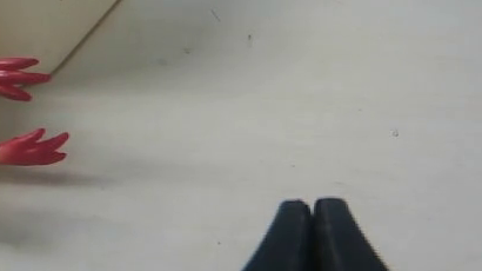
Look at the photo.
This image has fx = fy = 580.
Operator: How far forward, along the gripper's axis, is the small chicken from the tips of the jaws, in centimetres? Round it.
Robot: 22 cm
Operator: Lateral shift needed to align the end effector with the small chicken, in centimetres? Round it.
Robot: left 18 cm
